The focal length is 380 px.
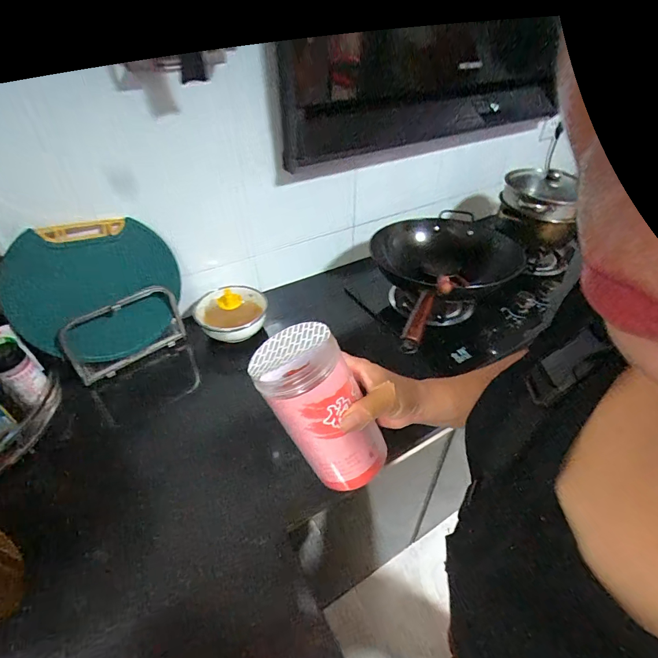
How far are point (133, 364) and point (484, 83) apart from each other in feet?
3.554

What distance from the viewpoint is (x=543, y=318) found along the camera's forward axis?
94.9 cm

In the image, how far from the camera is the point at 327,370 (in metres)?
0.324

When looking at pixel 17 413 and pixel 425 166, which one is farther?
pixel 425 166

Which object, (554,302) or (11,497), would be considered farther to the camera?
(554,302)

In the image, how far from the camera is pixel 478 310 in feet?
3.120

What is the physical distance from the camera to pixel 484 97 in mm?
995

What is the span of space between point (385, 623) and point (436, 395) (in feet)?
3.189

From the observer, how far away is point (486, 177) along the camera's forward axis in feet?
4.094

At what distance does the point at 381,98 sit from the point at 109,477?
3.081 feet

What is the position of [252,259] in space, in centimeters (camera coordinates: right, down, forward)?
(-18.7, -16.9, 92.5)

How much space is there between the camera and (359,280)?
1110mm

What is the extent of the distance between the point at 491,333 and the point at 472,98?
0.601 m

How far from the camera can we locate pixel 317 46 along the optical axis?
562 millimetres

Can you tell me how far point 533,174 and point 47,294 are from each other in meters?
1.218

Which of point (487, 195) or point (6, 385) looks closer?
point (6, 385)

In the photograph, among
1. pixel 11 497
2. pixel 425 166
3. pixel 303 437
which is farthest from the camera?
pixel 425 166

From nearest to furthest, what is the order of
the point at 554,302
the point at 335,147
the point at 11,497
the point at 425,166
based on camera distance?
1. the point at 11,497
2. the point at 335,147
3. the point at 554,302
4. the point at 425,166

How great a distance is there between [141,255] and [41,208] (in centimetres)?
17.9

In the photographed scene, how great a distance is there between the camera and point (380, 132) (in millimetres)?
826

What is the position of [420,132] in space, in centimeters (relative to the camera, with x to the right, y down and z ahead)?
(21.9, -47.5, 91.5)

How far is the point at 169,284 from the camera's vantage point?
819mm

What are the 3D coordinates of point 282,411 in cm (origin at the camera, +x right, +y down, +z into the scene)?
(-4.0, 7.2, 32.8)
